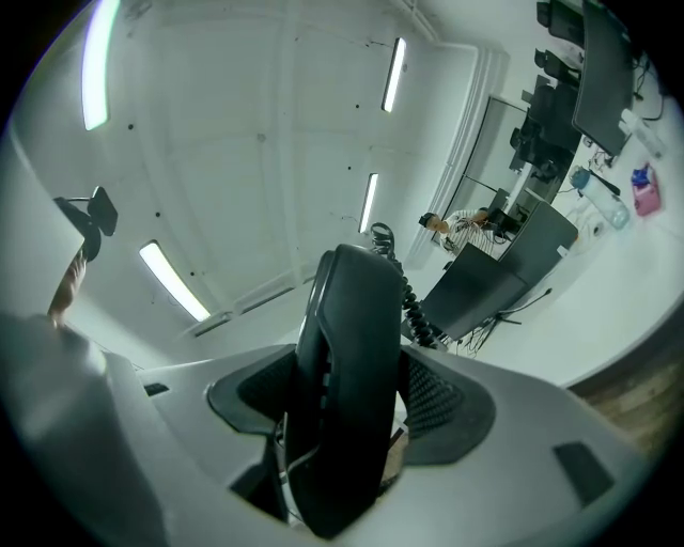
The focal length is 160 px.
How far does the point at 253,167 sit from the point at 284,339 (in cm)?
284.3

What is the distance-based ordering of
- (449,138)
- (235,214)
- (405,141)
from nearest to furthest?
(235,214) → (449,138) → (405,141)

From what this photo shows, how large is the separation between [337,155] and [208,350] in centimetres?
434.0

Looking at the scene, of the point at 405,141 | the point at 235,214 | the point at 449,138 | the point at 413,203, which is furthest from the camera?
the point at 413,203

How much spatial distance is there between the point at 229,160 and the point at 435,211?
391.7 centimetres

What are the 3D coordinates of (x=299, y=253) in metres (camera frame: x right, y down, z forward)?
(-0.954, -0.363, 3.319)

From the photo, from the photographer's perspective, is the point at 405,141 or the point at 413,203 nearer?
the point at 405,141

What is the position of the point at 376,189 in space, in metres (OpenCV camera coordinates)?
(0.772, -1.971, 3.617)

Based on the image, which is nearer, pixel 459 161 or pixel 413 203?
pixel 459 161

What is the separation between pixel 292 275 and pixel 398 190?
10.943 feet

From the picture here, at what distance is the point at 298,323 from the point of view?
10.047ft

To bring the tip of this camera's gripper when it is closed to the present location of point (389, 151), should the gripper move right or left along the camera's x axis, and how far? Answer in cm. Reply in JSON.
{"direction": "right", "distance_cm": 97.1}

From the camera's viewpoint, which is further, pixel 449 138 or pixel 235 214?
pixel 449 138

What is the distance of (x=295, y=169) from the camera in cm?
213.9

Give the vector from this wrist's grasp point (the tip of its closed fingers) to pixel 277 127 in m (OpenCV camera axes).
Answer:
(-0.824, -1.819, 1.395)

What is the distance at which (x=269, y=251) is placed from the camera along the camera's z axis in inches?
108.41

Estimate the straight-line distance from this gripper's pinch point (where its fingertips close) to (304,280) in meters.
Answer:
3.918

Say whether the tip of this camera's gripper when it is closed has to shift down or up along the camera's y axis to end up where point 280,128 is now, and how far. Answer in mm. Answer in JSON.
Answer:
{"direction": "up", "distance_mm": 1798}

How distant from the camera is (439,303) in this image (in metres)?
0.914

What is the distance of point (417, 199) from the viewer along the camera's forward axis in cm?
354.7

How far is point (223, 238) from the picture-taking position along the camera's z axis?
2.015 metres

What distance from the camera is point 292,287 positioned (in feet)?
12.218

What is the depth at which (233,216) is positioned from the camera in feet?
6.374

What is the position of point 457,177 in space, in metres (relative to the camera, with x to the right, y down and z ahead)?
(2.443, -2.012, 2.766)

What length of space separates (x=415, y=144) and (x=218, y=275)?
467.0 centimetres

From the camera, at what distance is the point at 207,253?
1936 mm

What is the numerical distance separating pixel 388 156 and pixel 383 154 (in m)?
0.227
